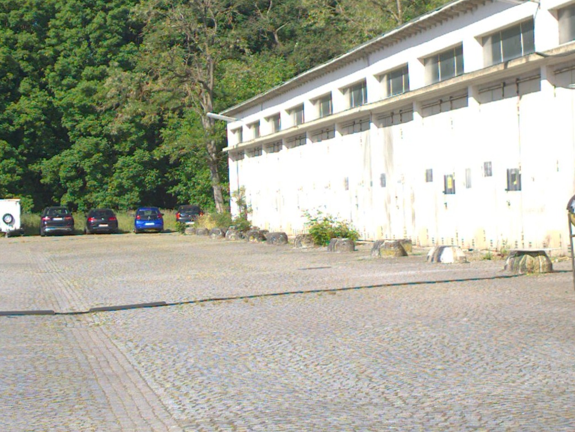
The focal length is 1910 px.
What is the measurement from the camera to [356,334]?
21.2 m

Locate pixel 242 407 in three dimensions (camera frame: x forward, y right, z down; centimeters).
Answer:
(1436, -34, 143)

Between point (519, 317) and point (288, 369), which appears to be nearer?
point (288, 369)

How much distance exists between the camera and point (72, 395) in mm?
15665

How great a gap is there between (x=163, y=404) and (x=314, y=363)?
322cm

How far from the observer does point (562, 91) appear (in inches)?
1475

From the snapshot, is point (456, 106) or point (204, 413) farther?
point (456, 106)

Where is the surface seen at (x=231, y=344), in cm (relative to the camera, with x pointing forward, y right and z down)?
(2071, -61, 139)

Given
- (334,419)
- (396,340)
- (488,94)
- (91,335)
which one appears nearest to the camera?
(334,419)

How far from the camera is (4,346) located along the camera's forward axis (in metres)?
21.7

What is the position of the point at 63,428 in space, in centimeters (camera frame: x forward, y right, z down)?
(1330, -156, 147)

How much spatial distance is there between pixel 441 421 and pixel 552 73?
1047 inches

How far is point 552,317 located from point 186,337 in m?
4.24

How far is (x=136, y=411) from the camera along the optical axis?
1462 cm

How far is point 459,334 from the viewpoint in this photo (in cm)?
2028

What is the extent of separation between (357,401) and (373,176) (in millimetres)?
44631

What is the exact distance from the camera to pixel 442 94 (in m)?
47.7

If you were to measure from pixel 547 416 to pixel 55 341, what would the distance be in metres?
11.0

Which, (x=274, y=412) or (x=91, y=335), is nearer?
(x=274, y=412)

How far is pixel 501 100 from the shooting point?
42907mm

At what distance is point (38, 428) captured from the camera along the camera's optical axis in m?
13.3

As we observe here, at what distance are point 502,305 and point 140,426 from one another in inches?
455

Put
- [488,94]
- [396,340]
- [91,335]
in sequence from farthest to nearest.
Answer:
[488,94], [91,335], [396,340]
